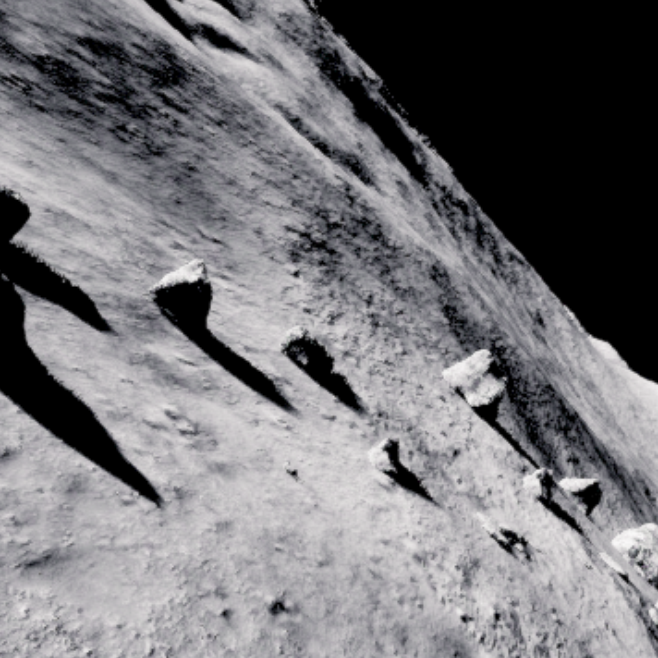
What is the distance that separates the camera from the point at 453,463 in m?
33.9

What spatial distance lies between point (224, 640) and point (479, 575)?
14602 mm

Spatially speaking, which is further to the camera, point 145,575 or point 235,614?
point 235,614

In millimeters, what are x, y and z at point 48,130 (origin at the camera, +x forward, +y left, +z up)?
(32599, 13569, 9353)

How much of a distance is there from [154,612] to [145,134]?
130 ft

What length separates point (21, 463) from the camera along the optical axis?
29.4 ft

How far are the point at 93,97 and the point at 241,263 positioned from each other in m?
12.9

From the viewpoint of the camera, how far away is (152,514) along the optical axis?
32.7 feet

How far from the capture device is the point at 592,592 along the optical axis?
29.5 m

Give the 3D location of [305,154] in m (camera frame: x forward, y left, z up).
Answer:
(77.38, 2.35, 20.50)

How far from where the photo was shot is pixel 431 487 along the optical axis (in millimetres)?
26961

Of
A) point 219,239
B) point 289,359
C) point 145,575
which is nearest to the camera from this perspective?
point 145,575

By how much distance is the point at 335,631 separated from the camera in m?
10.7

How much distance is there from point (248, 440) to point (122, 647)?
373 inches

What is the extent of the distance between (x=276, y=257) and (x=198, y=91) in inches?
876

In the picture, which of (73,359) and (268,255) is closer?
(73,359)

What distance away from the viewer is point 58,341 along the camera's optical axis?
1401 cm

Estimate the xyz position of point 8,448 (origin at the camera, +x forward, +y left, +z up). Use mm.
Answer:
(9062, 4720, -1842)

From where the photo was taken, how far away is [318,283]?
48853 mm

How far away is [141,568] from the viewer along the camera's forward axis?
341 inches

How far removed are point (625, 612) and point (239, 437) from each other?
27.8 m

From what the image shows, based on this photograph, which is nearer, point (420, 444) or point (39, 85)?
point (420, 444)

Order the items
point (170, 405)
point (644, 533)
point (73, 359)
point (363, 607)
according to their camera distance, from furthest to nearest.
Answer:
point (644, 533) > point (170, 405) > point (73, 359) > point (363, 607)
